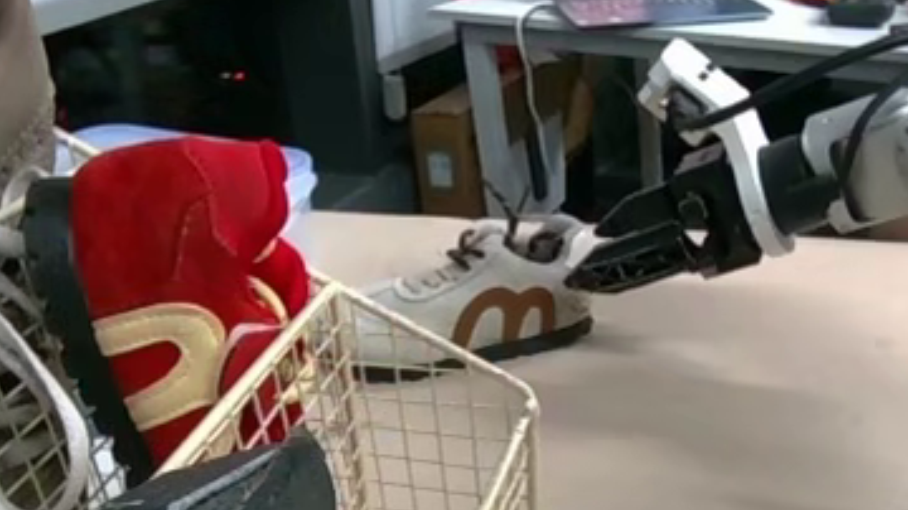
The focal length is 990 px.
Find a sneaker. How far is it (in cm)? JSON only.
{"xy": [167, 278], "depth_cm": 26.9}
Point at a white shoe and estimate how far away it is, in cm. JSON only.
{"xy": [498, 299], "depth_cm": 53.4}
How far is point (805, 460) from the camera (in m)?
0.476
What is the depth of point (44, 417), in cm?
27.0
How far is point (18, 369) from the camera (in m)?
0.258
